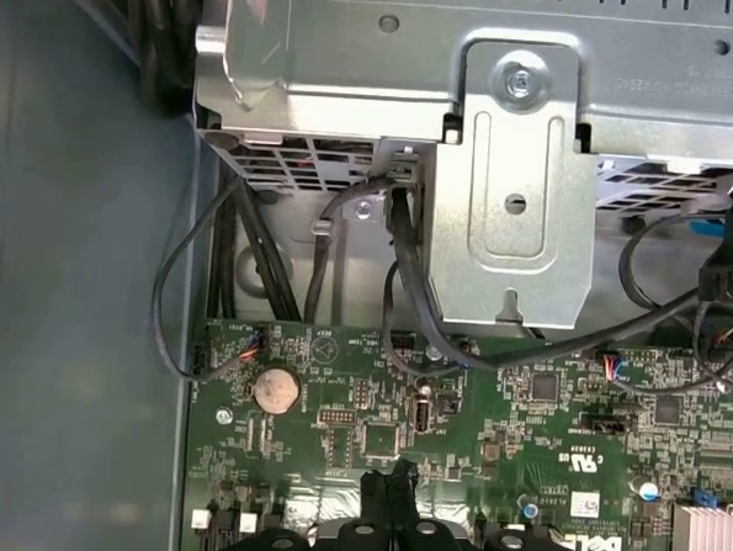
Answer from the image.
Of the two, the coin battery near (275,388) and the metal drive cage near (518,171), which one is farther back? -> the coin battery
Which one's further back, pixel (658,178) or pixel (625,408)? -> pixel (625,408)
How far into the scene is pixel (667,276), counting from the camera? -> roughly 9.6 in
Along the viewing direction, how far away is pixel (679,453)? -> roughly 8.9 in
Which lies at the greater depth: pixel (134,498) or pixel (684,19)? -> pixel (134,498)
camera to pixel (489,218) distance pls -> roughly 5.7 in
